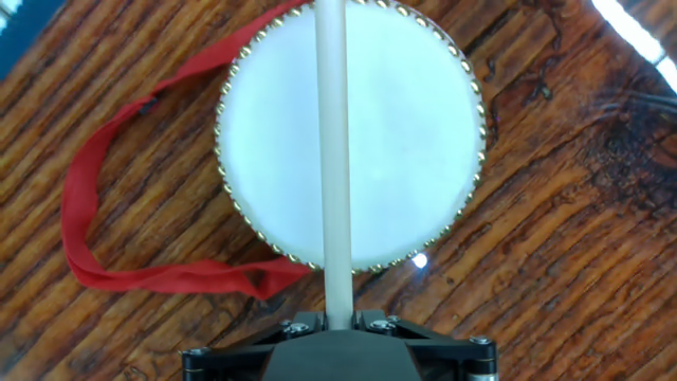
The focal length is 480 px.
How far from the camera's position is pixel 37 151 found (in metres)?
0.397

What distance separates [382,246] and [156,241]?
21.8cm

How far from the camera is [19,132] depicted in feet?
1.293

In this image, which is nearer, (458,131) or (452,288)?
(458,131)

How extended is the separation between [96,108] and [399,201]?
26.7 centimetres

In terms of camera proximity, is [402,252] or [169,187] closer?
[402,252]

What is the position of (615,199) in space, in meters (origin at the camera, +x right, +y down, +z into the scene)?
(0.228, 0.002, 0.402)

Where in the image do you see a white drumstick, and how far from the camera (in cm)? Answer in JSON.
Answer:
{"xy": [333, 159], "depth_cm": 17.0}

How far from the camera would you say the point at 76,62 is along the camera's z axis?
0.385 meters

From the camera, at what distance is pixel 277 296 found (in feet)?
1.370

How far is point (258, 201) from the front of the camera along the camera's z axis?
28.7 centimetres

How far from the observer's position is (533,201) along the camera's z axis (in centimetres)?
40.2

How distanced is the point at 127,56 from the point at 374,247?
0.841ft

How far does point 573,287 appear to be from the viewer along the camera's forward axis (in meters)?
0.415

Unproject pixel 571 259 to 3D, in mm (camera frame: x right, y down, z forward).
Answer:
(196, 53, 410)

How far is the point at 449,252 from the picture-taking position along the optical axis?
410 millimetres

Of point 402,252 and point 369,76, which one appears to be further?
point 402,252
